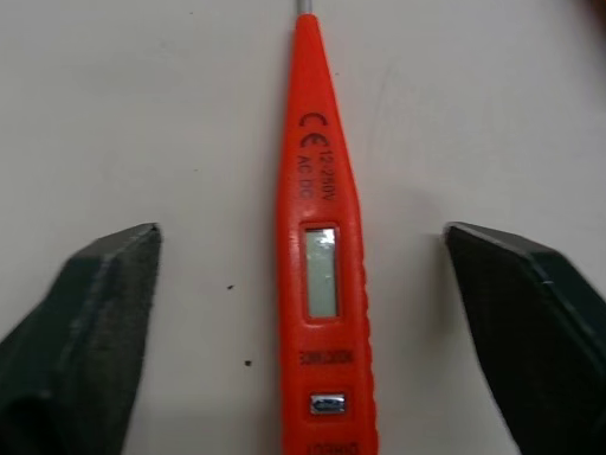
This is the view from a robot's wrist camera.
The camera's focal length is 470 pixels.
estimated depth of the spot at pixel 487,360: 8.2 cm
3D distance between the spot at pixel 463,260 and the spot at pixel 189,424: 6.2 cm
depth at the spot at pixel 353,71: 11.0 cm
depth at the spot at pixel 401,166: 10.6 cm
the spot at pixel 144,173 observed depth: 10.4 cm
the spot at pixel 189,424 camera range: 9.0 cm
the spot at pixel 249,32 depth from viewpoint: 11.2 cm
